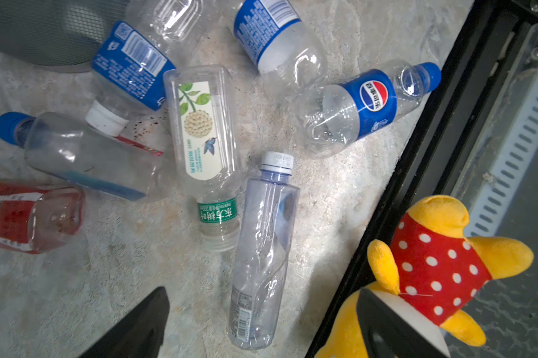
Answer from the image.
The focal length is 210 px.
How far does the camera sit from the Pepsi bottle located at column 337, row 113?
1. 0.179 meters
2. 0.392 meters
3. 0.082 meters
1.
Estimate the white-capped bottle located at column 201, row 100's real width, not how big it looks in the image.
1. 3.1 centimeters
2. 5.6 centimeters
2.
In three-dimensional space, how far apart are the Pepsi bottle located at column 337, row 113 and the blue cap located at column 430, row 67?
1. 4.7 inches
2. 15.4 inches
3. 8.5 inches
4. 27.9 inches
1.
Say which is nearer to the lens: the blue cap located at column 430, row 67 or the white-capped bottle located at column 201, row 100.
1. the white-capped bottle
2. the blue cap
1.
